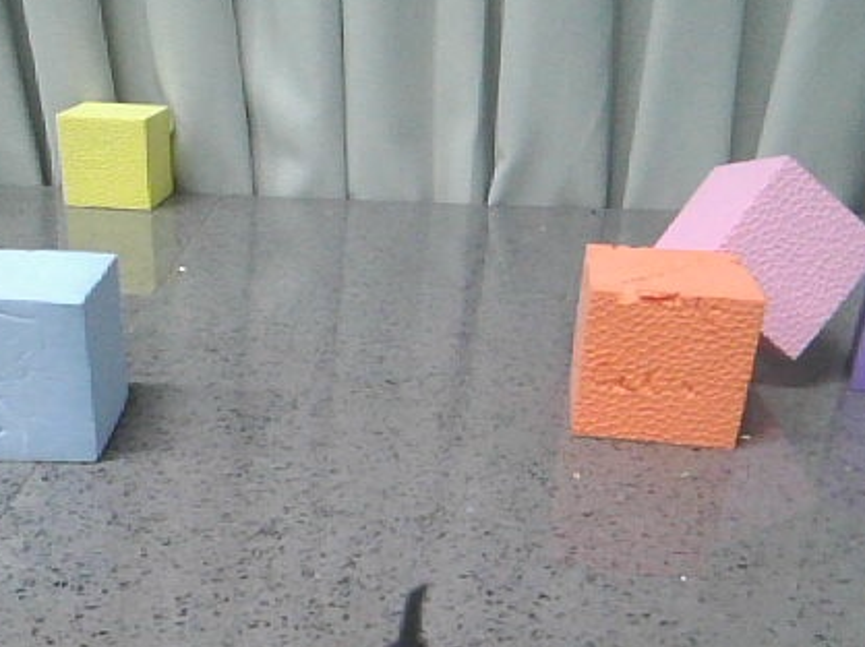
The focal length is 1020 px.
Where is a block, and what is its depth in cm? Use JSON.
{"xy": [15, 356], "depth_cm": 34.0}
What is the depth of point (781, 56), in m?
0.705
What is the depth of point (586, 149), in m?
0.725
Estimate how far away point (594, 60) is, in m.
0.697
